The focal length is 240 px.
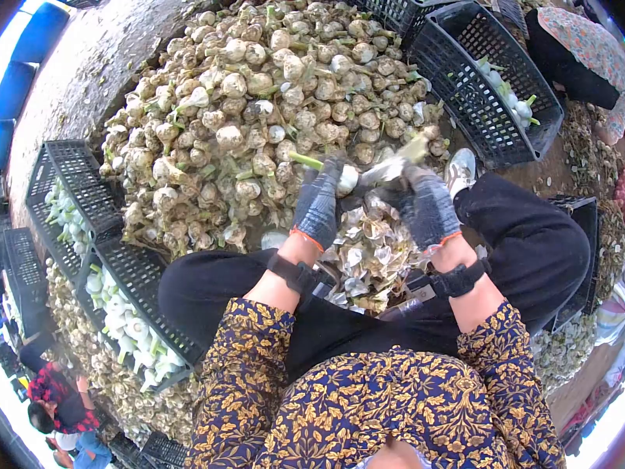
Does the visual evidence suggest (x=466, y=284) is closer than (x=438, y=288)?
Yes

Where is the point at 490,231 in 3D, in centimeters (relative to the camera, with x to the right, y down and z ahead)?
(34.1, -0.6, 36.9)

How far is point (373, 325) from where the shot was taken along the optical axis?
1.205ft

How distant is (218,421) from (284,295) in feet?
0.557

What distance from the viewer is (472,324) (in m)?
0.240

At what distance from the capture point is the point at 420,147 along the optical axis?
0.283 m

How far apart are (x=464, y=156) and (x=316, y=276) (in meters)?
0.539

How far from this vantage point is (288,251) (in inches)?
11.68

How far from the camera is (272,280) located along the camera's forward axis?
0.290m

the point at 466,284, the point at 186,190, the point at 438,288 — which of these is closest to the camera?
the point at 466,284

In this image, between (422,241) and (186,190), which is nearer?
(422,241)

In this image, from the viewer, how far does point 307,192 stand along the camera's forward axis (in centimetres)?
30.2

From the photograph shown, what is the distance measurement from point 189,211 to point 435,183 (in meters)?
0.570

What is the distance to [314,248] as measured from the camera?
1.000 feet

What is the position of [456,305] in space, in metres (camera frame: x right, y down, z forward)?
(0.189, 0.092, 0.264)

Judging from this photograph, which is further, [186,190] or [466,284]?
[186,190]

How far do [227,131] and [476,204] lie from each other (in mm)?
550

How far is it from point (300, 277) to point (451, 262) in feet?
0.621

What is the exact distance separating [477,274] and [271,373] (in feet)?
0.963

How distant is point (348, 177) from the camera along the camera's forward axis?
0.314 meters

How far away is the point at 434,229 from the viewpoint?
0.255 meters

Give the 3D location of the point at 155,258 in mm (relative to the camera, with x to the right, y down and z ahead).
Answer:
(-491, 75, 637)

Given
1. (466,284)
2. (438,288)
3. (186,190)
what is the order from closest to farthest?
(466,284)
(438,288)
(186,190)
